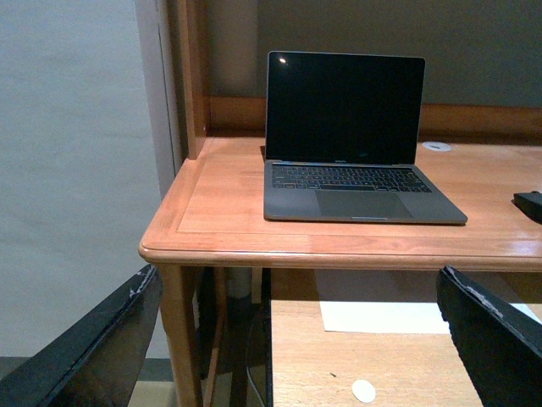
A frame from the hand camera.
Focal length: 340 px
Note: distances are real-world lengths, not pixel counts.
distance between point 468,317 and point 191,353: 52 cm
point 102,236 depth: 72 cm
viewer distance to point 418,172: 58 cm
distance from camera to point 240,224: 43 cm
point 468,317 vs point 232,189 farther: Point 232,189
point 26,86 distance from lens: 57 cm
